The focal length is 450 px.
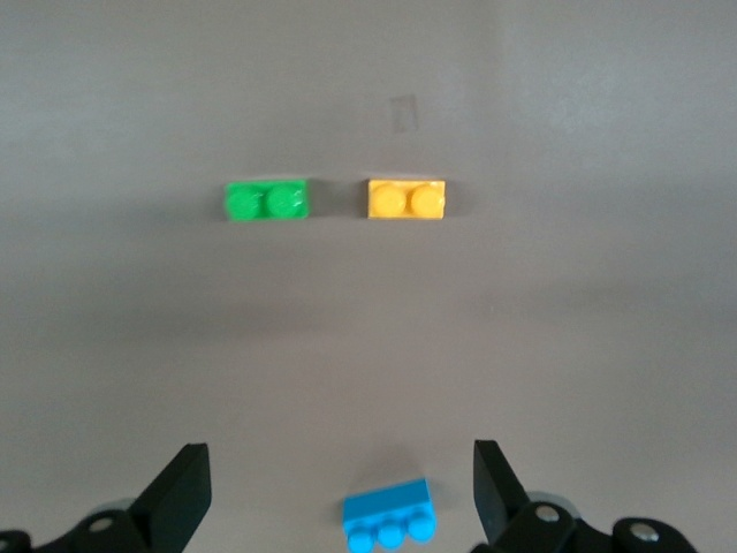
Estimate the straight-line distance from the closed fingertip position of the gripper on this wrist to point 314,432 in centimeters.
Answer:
32.1

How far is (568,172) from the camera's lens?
404 millimetres

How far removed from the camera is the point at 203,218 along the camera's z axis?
1.320 ft

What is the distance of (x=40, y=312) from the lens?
0.42 meters

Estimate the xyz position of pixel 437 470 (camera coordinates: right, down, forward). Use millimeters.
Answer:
(71, 206, 485)

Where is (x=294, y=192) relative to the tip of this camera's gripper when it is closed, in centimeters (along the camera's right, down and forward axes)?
(-5.1, -13.2, 18.8)

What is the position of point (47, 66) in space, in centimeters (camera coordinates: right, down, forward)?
(-26.7, -17.7, 36.4)

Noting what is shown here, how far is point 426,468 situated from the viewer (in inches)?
19.06

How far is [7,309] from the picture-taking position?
41.7cm

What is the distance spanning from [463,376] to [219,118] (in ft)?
1.10

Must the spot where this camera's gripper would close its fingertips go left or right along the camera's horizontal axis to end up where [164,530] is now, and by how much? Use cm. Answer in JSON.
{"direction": "left", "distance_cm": 4.5}

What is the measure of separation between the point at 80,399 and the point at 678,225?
24.06 inches

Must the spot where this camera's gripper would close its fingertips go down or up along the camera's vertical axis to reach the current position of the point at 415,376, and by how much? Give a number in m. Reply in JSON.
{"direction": "down", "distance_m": 0.034}

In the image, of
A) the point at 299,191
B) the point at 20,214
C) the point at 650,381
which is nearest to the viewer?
the point at 299,191

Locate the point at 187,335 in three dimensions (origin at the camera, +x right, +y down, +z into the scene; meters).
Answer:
(-0.179, 0.053, 0.432)

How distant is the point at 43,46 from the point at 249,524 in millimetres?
499

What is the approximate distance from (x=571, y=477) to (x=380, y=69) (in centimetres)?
46.8

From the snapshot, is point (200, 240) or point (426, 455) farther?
point (426, 455)

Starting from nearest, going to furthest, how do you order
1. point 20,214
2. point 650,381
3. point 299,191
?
point 299,191
point 20,214
point 650,381

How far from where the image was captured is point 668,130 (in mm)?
397

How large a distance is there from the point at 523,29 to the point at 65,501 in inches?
25.54

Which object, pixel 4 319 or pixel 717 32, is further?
pixel 4 319

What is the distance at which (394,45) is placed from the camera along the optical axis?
1.215 ft

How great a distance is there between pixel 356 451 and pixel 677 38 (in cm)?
48.6

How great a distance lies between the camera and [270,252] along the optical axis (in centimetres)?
41.3

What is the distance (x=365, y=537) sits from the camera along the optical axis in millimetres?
446

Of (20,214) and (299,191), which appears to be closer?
(299,191)
